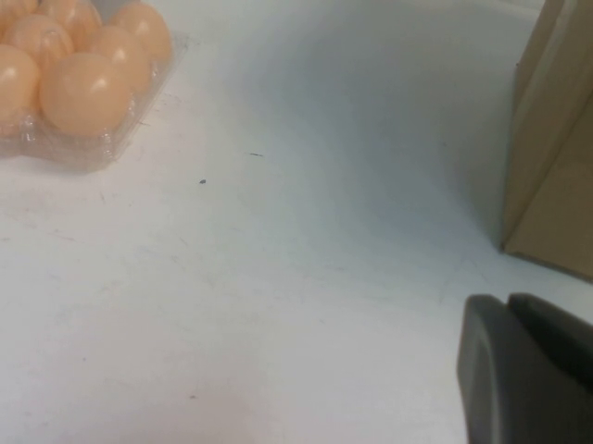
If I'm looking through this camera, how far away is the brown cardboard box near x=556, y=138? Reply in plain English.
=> In this image, the depth of the brown cardboard box near x=556, y=138 is roughly 28.4 cm.
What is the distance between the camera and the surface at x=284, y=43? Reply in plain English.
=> From where the picture was taken, the surface at x=284, y=43 is about 47.3 cm away.
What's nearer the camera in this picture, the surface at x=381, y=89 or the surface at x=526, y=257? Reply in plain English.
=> Of the two, the surface at x=381, y=89 and the surface at x=526, y=257, the one nearest the camera is the surface at x=526, y=257.
